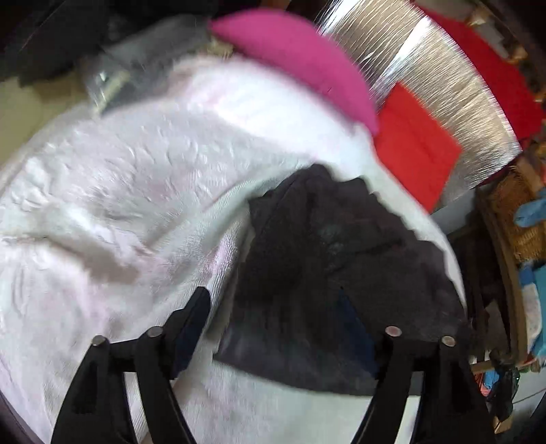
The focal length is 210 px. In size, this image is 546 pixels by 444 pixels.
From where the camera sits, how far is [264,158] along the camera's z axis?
297 millimetres

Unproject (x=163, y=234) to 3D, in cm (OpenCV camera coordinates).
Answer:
(-9.8, 0.0, 17.1)

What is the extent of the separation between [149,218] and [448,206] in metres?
1.180

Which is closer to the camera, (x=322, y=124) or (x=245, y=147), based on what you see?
(x=245, y=147)

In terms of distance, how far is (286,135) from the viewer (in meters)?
0.347

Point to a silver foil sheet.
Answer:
(443, 79)

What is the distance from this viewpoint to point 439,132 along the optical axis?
1.771ft

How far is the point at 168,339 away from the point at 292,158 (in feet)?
1.082

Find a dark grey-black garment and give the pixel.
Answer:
[327,270]

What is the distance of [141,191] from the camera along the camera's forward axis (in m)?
0.186

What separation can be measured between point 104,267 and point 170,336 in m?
0.127

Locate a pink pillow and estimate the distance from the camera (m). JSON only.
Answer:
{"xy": [300, 58], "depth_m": 0.270}

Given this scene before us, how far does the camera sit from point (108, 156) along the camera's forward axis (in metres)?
0.190

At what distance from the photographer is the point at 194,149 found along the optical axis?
0.250 meters

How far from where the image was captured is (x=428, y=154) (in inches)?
21.86

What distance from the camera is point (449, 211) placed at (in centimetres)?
79.3

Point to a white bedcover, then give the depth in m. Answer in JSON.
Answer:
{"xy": [119, 191], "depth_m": 0.176}

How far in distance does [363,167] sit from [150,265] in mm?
440

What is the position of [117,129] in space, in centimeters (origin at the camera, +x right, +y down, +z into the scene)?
(-22.8, -15.4, 21.7)

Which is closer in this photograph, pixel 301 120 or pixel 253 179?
pixel 253 179

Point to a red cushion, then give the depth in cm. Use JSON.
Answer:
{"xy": [413, 143], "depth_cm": 54.7}

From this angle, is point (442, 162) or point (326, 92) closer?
point (326, 92)
